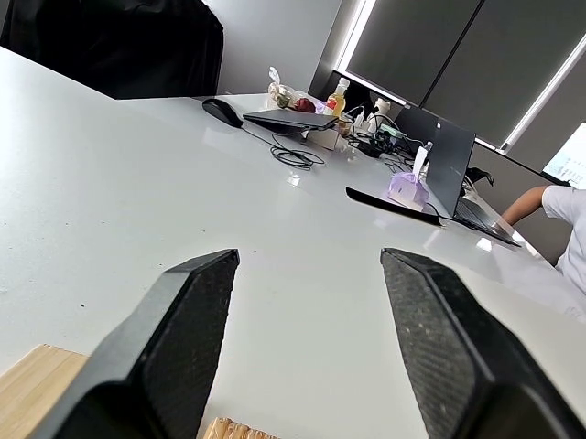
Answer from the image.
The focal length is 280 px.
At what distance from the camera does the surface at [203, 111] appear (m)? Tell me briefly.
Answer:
The z-distance from the camera to the surface at [203, 111] is 0.683 meters.
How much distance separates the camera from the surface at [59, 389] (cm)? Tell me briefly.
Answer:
From the viewpoint of this photo, the surface at [59, 389] is 14.0 centimeters away.
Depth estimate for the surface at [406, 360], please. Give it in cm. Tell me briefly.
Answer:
The distance from the camera to the surface at [406, 360] is 8.1 centimeters.
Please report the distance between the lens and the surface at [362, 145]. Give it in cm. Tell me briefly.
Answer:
In camera coordinates, the surface at [362, 145] has a depth of 110.9 centimeters.
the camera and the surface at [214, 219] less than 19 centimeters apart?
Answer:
nope
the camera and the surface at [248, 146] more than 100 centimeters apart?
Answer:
nope
